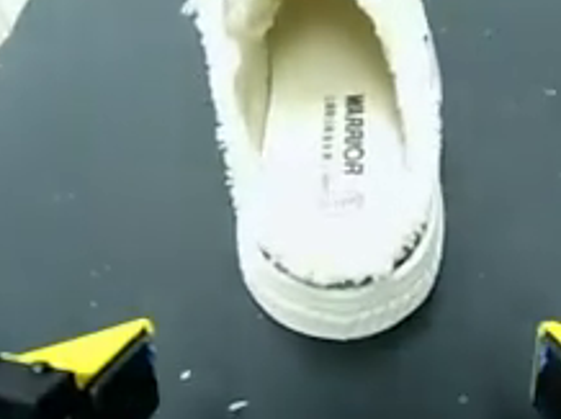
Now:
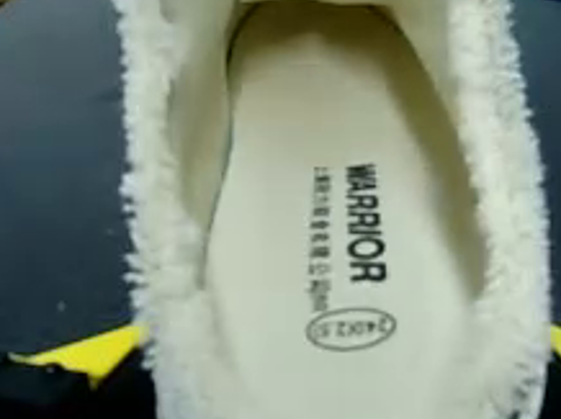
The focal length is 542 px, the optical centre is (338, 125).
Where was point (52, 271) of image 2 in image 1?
[157, 158]
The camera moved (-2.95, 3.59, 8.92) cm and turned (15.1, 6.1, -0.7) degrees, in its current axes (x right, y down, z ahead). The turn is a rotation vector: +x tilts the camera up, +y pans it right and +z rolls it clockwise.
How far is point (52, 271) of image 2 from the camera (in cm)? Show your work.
Match in image 1: (157, 158)
Lens distortion: too large to triangulate
Estimated depth ≈ 14.2 cm
